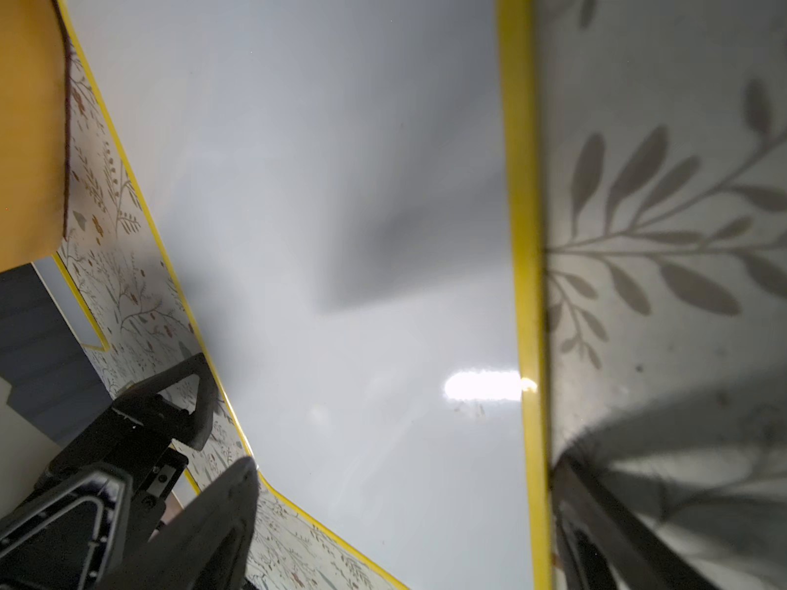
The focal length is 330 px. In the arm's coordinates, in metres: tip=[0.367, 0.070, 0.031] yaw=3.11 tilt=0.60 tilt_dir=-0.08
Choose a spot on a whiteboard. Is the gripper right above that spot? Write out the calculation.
Whiteboard: pixel (358, 203)
Where the gripper would land: (450, 421)
Offset right in the image ≈ -0.034 m
Offset up in the image ≈ 0.065 m
Image right, in the arm's axes = (cos(yaw), sin(yaw)) = (cos(3.11), sin(3.11)) = (-1.000, 0.032)
Image up, in the arm's axes = (-sin(yaw), cos(yaw)) = (-0.032, -1.000)
Move = offset right · image right + offset up · image up = -0.034 · (-1.000, 0.032) + 0.065 · (-0.032, -1.000) = (0.032, -0.066) m
Goal = tip + move = (0.367, 0.070) + (0.032, -0.066) = (0.399, 0.004) m
Distance to move = √(0.032² + (-0.066)²) = 0.073 m
Lined up (within 0.02 m)? 0.073 ≥ 0.02, so no
